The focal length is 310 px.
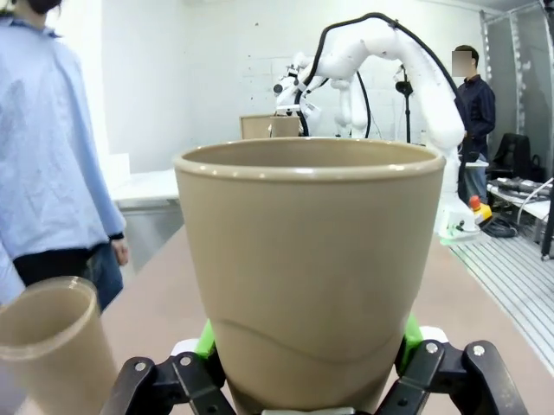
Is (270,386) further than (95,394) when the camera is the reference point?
No

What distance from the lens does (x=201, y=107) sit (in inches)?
131.52

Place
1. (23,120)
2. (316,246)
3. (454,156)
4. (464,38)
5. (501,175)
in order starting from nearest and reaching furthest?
(316,246) → (23,120) → (454,156) → (501,175) → (464,38)

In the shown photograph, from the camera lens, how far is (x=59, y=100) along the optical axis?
0.52m

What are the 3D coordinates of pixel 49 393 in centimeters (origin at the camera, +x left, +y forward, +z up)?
(13.8, 12.9, -10.8)

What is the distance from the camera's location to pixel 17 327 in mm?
162

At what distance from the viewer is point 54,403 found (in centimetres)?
13.3

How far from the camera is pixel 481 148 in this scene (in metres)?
2.03

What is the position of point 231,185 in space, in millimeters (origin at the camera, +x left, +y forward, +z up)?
(9, 61, 6)

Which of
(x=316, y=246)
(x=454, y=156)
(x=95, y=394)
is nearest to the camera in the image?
(x=316, y=246)

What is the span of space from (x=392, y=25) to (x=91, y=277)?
1.03 m

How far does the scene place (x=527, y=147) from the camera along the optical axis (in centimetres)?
225.7

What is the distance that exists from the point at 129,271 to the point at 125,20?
185.7 cm

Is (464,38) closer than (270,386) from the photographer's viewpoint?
No

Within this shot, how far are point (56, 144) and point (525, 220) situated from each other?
1.45m

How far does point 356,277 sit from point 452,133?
2.904ft

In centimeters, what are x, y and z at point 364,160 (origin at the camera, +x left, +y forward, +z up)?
(-3.2, 11.2, 2.0)

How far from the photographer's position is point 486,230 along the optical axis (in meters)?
0.93

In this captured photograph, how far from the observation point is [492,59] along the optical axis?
315.2 cm

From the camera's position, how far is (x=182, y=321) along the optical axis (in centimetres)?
40.6

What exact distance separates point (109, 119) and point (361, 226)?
7.012 feet

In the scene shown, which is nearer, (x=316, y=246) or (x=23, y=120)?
(x=316, y=246)

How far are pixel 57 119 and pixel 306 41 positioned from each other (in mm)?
3272
